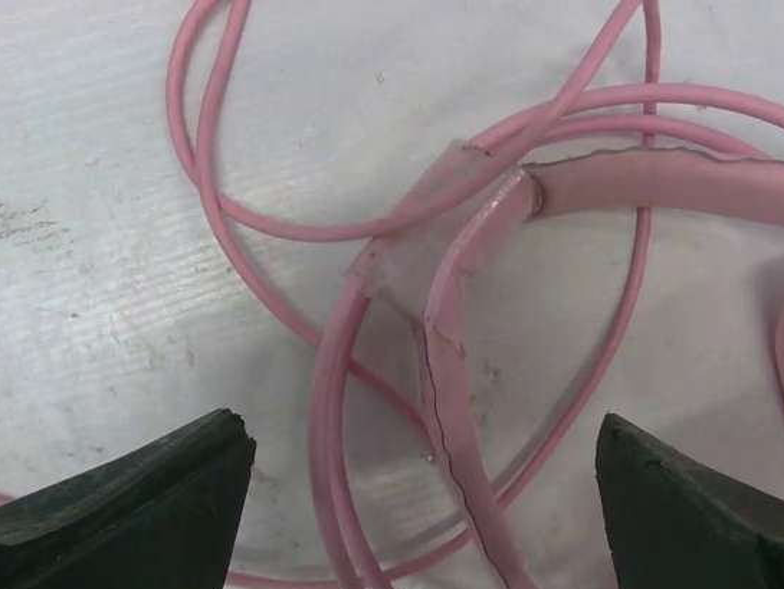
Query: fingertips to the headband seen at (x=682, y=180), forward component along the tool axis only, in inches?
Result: The headband seen at (x=682, y=180): 2.2in.
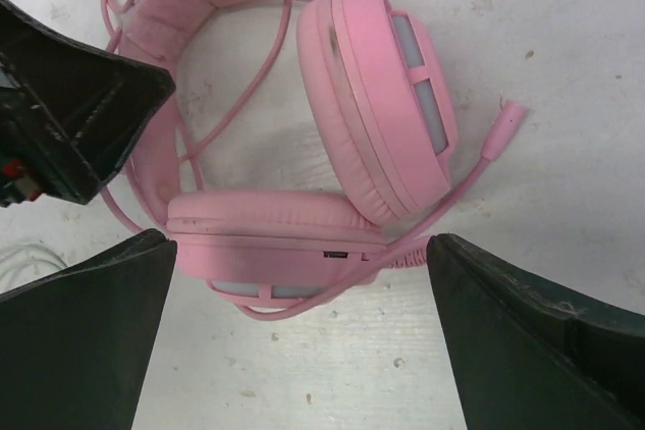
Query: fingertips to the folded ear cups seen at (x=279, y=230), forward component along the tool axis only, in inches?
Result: The folded ear cups seen at (x=279, y=230): 0.8in.
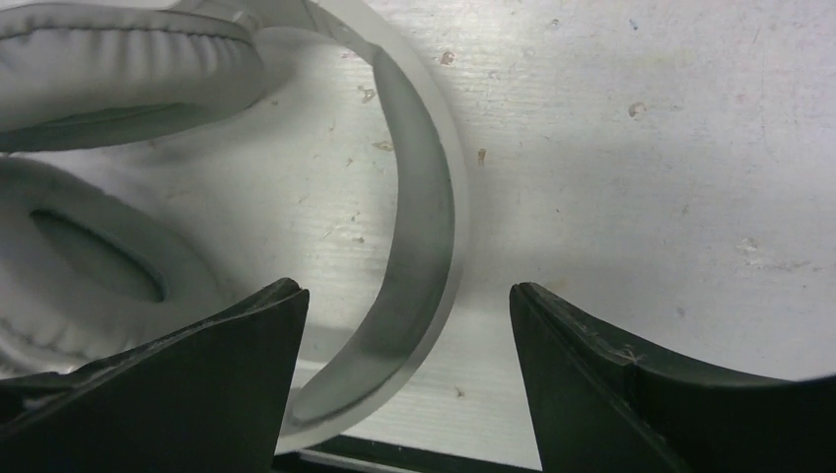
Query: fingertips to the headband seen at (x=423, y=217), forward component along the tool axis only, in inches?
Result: The headband seen at (x=423, y=217): 1.0in.
